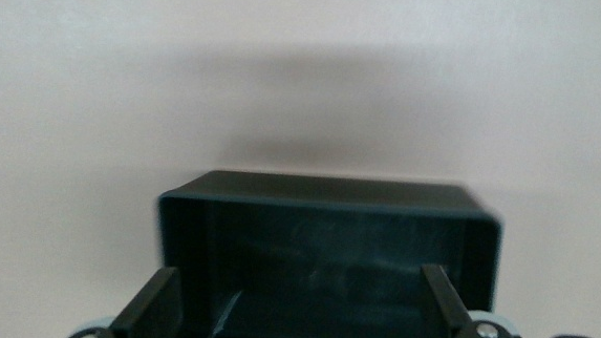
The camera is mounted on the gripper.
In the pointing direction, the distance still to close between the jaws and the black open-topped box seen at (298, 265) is 311 millimetres.
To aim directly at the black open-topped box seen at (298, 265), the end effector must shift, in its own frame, down.
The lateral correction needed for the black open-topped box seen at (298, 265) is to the left.
